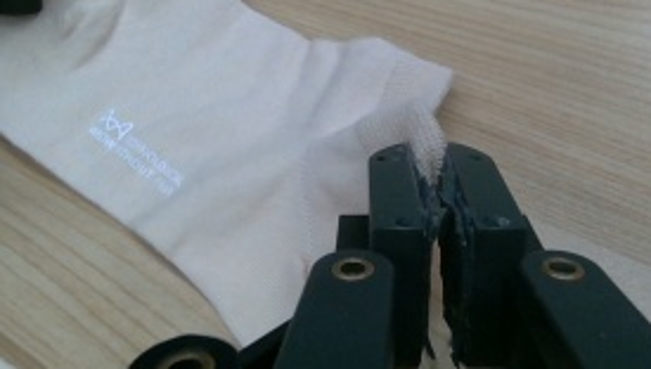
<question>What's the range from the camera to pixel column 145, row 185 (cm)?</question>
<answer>15.4 cm</answer>
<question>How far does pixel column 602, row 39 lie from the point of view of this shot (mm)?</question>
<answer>147 mm</answer>
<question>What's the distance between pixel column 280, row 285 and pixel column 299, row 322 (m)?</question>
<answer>0.057 m</answer>
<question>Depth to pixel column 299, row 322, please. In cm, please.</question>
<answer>6.2 cm</answer>
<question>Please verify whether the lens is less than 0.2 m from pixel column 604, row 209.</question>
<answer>yes</answer>
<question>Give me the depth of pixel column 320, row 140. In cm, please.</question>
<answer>14.1 cm</answer>
